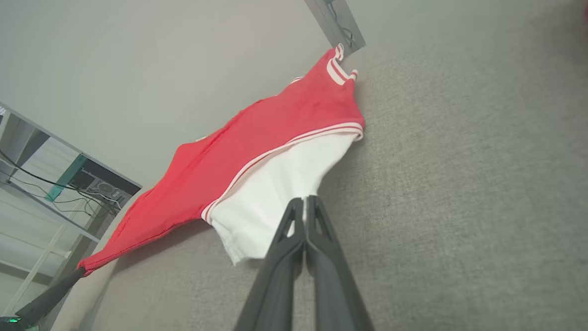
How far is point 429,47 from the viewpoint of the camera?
225 millimetres

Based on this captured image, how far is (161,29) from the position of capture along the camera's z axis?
0.62 m

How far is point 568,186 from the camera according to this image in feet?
0.32

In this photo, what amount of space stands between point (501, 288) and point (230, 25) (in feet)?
2.21

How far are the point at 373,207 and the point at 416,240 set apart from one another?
0.03 m

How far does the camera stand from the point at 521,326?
0.08m

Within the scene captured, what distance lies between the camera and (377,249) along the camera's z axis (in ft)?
0.44

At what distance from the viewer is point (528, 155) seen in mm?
115

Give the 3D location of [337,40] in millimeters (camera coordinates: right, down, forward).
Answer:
(102, -294, 595)

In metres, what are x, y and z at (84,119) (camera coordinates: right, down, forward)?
(-0.706, -0.155, 0.841)

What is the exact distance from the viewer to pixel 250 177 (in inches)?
8.33

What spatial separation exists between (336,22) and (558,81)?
526 millimetres

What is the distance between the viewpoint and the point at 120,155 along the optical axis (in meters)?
0.95

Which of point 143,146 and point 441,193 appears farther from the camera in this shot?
point 143,146

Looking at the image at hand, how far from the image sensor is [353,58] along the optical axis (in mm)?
315

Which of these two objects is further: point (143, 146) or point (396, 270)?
point (143, 146)

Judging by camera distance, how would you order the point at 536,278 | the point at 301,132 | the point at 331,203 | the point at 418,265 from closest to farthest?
the point at 536,278 < the point at 418,265 < the point at 331,203 < the point at 301,132

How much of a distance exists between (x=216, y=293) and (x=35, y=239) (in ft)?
8.19

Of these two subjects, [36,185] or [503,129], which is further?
[36,185]

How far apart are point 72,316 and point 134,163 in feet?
2.25

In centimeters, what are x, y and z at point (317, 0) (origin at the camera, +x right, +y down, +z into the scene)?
(5.1, -35.4, 54.7)

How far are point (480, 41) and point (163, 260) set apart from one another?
14.58 inches

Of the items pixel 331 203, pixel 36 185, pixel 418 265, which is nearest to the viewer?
pixel 418 265
